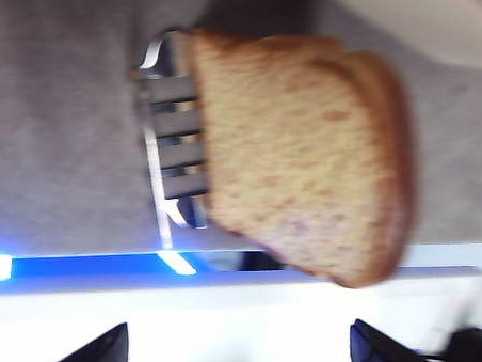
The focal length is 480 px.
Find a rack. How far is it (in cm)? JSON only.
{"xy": [171, 131], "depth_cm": 28.2}
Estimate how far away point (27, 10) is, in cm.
22.8
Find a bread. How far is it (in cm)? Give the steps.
Location: (307, 154)
Edges: (303, 36), (303, 271)
Size in pixels = 271 - 36 = 235 px
Actual size: about 10.7 cm
Depth = focal length * actual size / size in pixels = 480 * 10.7 / 235 = 21.9 cm
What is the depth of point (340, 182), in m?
0.199
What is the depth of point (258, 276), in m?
0.361
